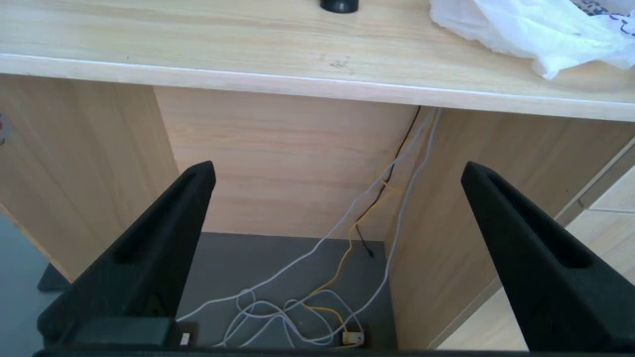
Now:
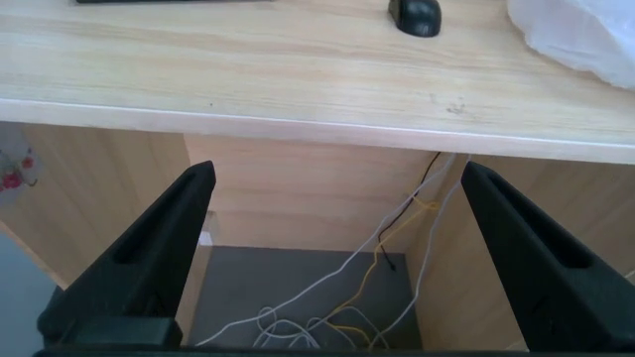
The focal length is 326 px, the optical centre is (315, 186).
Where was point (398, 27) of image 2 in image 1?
[320, 4]
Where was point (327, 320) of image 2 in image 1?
[304, 302]
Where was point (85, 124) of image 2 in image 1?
[23, 71]
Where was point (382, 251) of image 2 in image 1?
[360, 238]
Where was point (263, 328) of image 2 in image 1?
[241, 308]
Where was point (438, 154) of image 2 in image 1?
[403, 139]
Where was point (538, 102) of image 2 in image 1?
[419, 62]
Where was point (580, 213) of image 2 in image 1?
[509, 182]
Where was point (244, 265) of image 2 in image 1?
[226, 249]
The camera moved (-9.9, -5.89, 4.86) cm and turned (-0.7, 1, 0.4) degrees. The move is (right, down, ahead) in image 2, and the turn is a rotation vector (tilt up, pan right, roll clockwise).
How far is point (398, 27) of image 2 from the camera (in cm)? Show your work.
In image 1: (320, 4)
Lens distortion: small
With the camera's turn undone = (320, 4) rotated by (0.7, -1, -0.4) degrees = (313, -1)
Shift in x = 313 − 398 = -85 px
Pixels from centre = 313 − 315 = -2 px
Depth = (focal length × move right − pixels from centre × move ahead) ÷ shift = (326 × (-9.9) − (-2) × 4.86) ÷ (-85) = (-3227.4 − (-9.72)) ÷ (-85) = -3217.68 ÷ (-85) = 37.9 cm
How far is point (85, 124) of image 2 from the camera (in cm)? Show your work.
In image 1: (23, 71)
Lens distortion: small
With the camera's turn undone = (23, 71) rotated by (0.7, -1, -0.4) degrees = (10, 67)
Shift in x = 10 − 85 = -75 px
Pixels from centre = 10 − 315 = -305 px
Depth = (focal length × move right − pixels from centre × move ahead) ÷ shift = (326 × (-9.9) − (-305) × 4.86) ÷ (-75) = (-3227.4 − (-1482.3)) ÷ (-75) = -1745.1 ÷ (-75) = 23.3 cm
